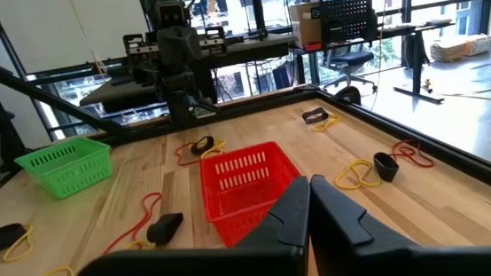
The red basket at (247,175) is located 33.4 centimeters from the end effector's fingertips.
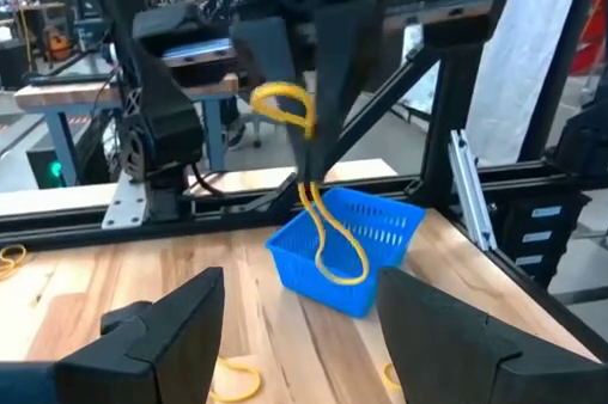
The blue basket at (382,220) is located 36.5 centimeters from the end effector's fingertips.
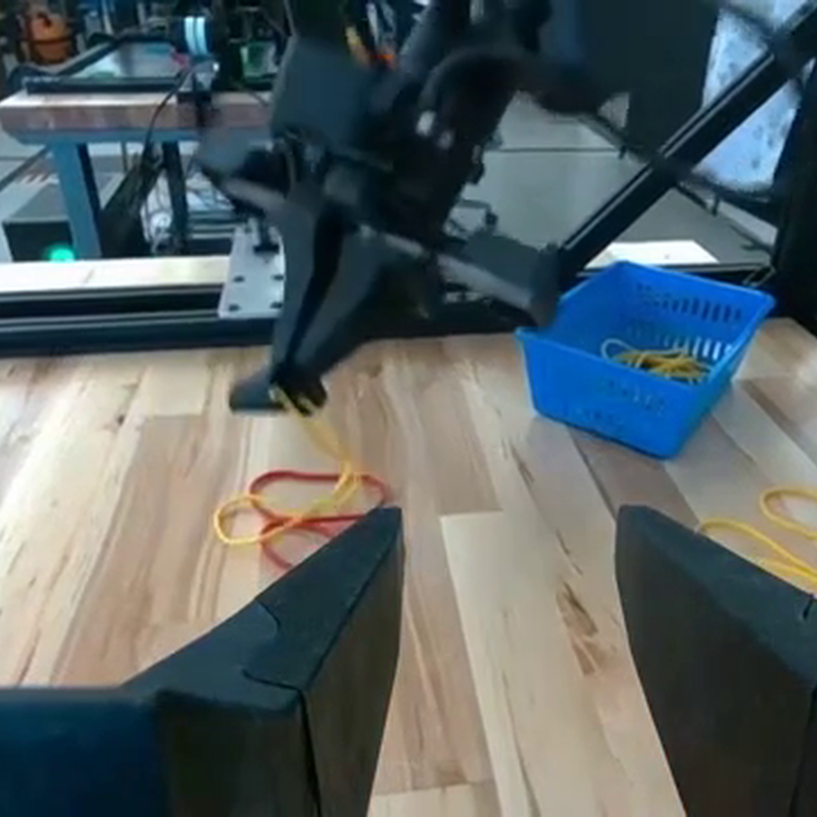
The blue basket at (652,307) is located 44.5 centimeters from the end effector's fingertips.
